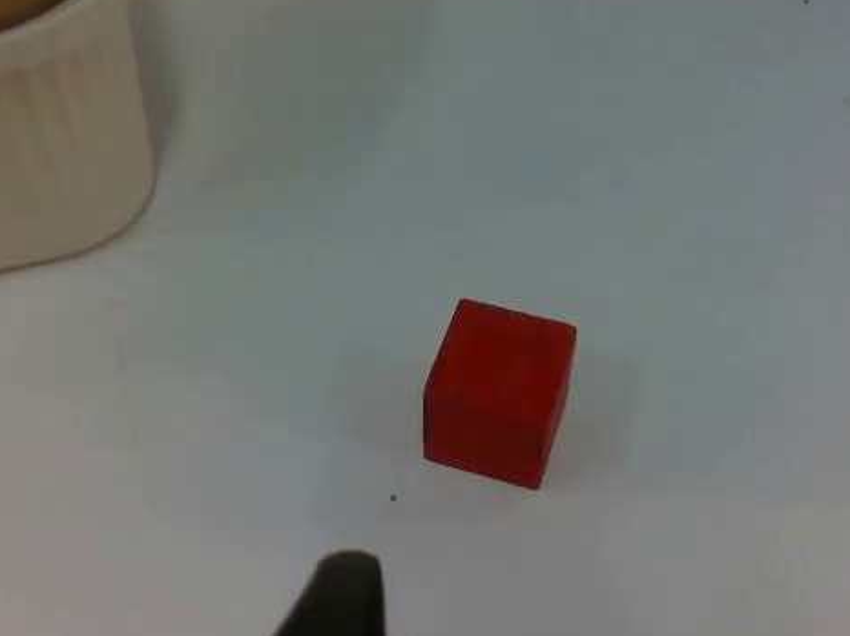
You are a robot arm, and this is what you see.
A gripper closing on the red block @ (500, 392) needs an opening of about 5 cm.
